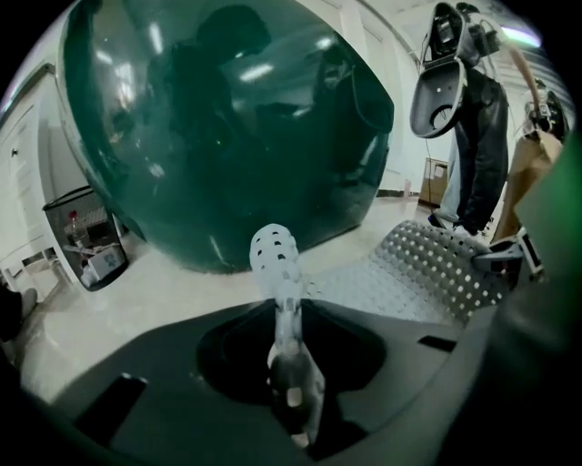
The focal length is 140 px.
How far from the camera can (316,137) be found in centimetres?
22.1

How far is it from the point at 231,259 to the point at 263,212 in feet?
0.408

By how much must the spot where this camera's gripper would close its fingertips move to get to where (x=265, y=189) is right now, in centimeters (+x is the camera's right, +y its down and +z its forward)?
(-4.7, -12.4, 11.5)

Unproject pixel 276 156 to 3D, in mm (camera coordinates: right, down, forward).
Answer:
(-20, -120, 203)

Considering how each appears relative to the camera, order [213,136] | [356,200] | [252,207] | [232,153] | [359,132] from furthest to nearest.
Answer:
[356,200] → [359,132] → [252,207] → [232,153] → [213,136]

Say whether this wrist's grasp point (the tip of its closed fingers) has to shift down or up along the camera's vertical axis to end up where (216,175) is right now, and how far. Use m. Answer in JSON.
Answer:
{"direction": "up", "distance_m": 0.134}

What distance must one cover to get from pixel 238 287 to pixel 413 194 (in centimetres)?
263.5

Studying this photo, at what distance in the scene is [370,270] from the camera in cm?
28.8

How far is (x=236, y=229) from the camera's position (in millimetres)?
240

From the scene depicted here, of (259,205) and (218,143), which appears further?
(259,205)

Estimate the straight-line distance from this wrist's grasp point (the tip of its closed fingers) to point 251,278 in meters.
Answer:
0.212

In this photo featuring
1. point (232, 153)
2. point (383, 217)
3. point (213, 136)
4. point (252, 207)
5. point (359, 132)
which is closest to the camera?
point (213, 136)

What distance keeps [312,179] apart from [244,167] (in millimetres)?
138

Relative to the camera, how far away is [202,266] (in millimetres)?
269

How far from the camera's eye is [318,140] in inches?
8.91

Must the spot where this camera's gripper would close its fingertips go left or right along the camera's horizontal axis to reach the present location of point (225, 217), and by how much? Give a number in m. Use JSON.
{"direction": "left", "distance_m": 0.115}

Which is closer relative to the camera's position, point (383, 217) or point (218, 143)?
point (218, 143)

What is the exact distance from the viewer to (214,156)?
0.159 metres

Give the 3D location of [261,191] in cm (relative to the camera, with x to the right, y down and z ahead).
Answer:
(-4.7, -6.7, 22.3)

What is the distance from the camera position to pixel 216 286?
0.268 m

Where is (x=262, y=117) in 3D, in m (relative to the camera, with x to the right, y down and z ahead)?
(-0.038, -0.159, 0.158)

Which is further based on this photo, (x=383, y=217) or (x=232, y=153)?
(x=383, y=217)

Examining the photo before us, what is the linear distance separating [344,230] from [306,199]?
26.4 cm

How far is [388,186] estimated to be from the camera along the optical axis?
4.391ft

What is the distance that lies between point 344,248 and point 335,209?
11.9 centimetres

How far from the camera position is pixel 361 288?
0.806ft

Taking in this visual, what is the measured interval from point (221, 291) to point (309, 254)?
0.236 metres
